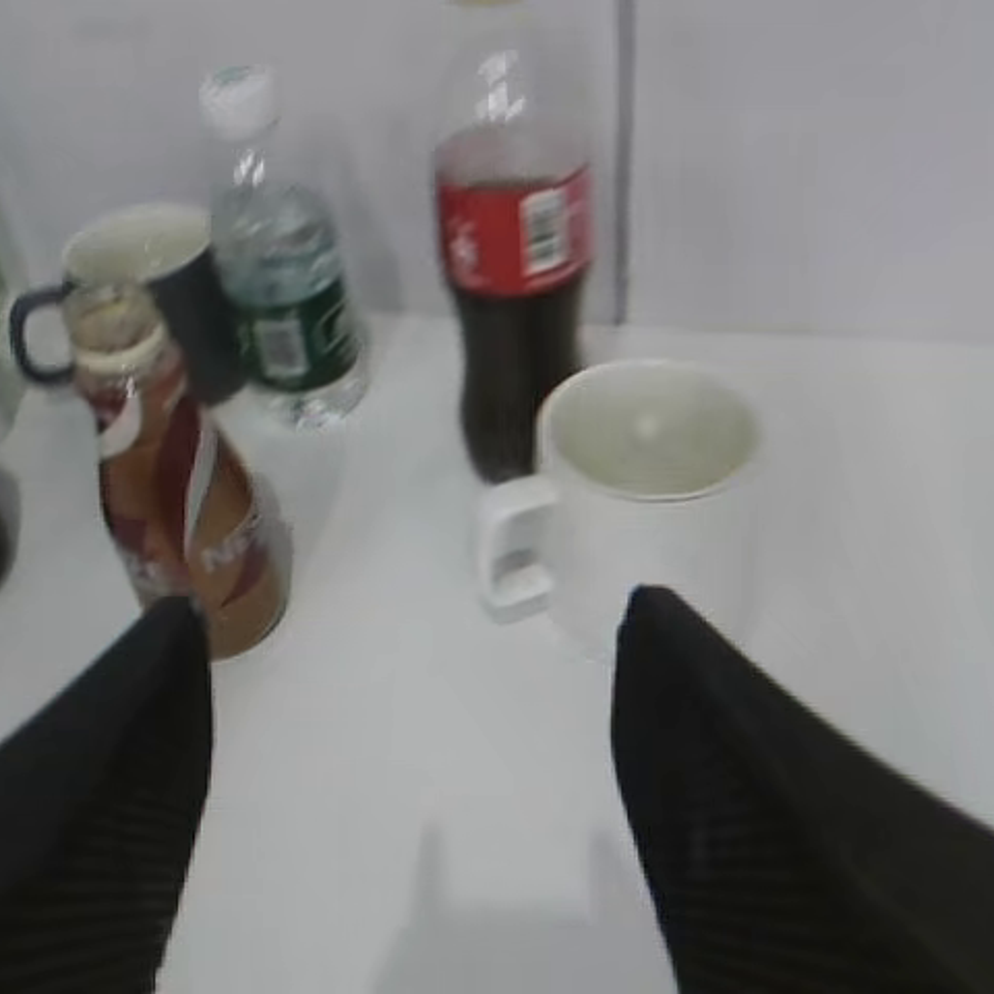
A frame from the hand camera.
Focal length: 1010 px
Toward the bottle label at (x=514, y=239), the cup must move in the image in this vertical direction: up.
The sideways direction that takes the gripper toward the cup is right.
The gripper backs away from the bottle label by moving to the left.
